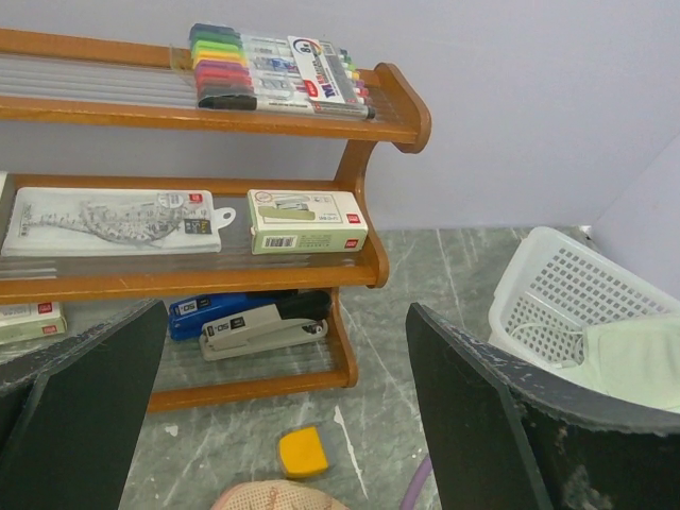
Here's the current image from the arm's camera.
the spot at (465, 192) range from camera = 75 cm
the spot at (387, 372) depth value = 57 cm
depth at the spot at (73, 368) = 9 cm
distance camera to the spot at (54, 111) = 27 cm
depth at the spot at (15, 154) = 47 cm
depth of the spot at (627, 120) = 74 cm
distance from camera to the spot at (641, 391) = 60 cm
